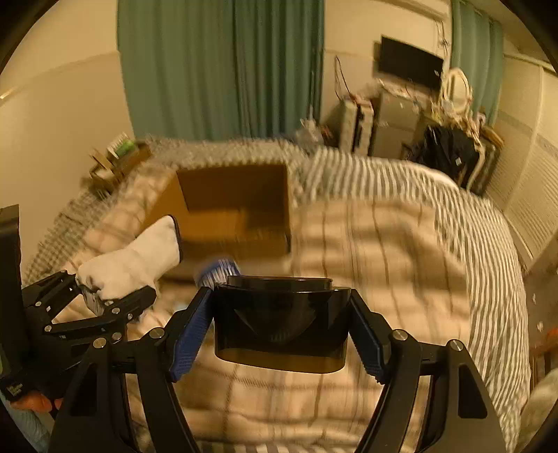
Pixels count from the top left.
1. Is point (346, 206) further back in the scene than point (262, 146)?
no
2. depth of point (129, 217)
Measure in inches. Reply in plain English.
Approximately 14.2 inches.
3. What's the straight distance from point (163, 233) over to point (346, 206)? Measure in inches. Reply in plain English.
12.2 inches or so.
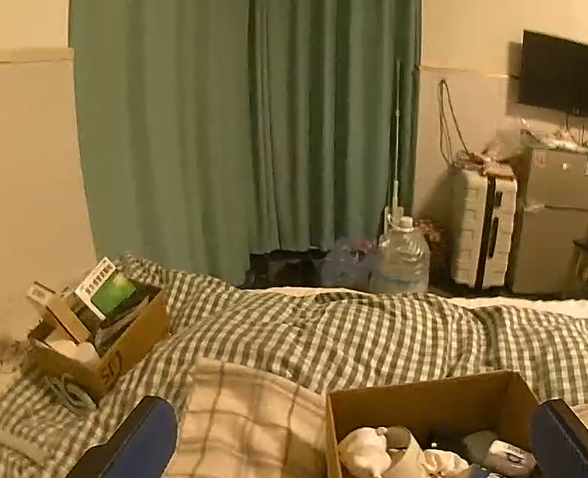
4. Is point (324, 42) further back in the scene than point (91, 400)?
yes
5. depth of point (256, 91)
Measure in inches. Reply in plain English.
Approximately 93.1 inches.
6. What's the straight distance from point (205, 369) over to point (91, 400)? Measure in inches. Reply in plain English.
8.6 inches or so.
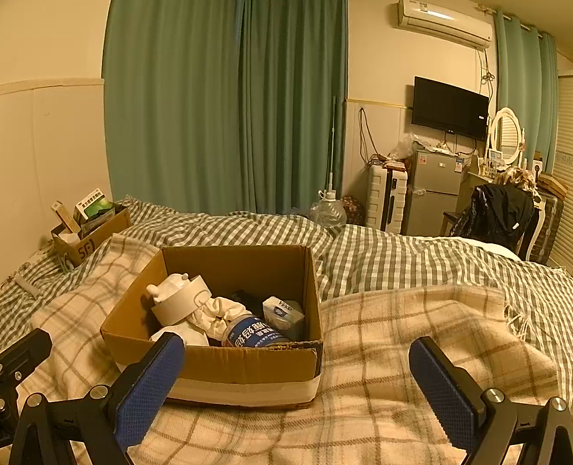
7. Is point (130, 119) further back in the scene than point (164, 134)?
no
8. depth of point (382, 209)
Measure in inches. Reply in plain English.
Approximately 76.5 inches.
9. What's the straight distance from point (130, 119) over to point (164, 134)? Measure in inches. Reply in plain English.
10.9 inches or so.
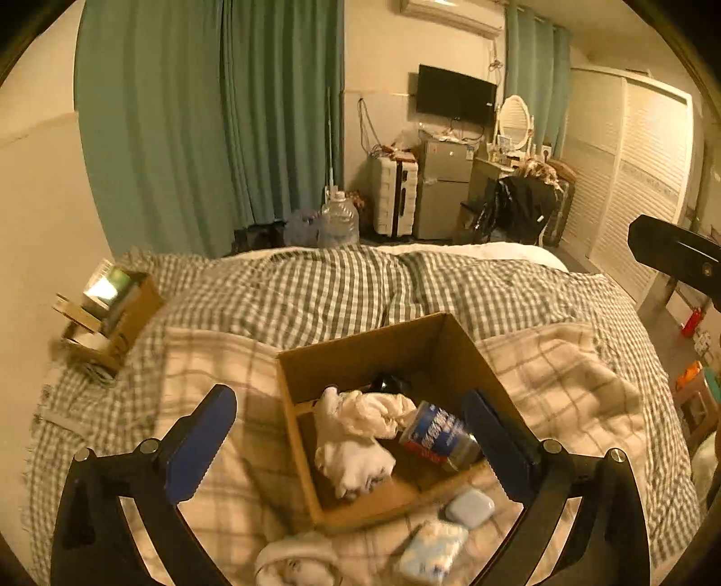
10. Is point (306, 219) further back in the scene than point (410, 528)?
yes
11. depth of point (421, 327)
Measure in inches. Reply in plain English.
Approximately 13.3 inches.
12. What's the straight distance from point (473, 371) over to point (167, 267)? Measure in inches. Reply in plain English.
26.3 inches or so.
